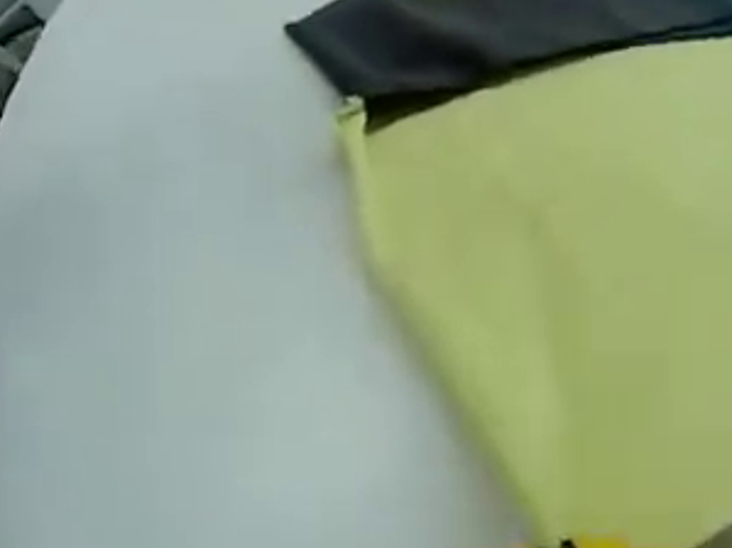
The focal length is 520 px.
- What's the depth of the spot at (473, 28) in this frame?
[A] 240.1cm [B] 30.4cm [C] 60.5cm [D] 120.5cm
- B
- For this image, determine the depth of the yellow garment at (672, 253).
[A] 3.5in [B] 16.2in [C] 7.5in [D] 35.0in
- C
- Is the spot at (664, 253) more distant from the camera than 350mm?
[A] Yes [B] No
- B
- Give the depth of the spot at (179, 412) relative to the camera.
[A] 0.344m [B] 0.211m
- B
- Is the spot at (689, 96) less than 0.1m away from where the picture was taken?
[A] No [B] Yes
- A
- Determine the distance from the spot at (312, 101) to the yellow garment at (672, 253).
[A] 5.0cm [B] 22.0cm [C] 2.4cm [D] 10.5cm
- B
